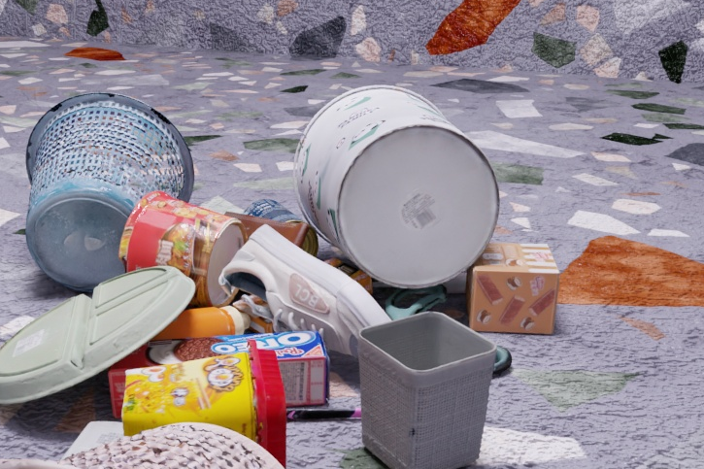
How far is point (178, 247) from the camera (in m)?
0.992
